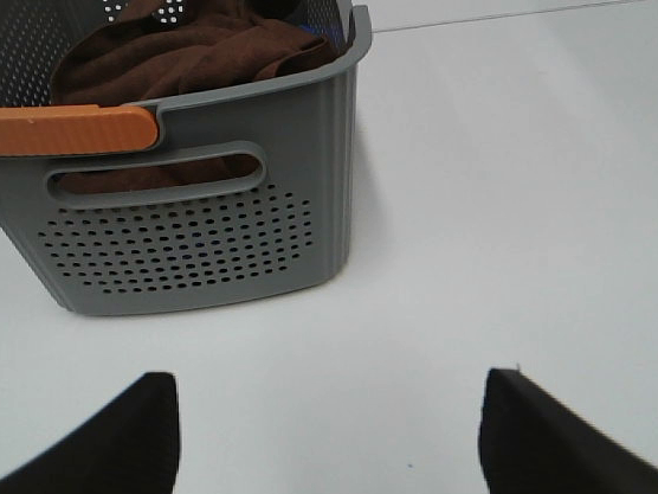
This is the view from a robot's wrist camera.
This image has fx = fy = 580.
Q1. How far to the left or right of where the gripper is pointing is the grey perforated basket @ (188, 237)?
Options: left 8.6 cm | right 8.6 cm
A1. left 8.6 cm

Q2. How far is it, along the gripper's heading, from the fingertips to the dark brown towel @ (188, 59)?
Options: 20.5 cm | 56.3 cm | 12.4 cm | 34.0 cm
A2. 34.0 cm

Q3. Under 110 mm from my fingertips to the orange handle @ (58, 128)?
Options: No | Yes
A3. No

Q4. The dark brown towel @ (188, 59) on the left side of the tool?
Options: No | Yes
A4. Yes

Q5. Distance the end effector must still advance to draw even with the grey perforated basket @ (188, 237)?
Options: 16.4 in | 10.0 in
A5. 10.0 in

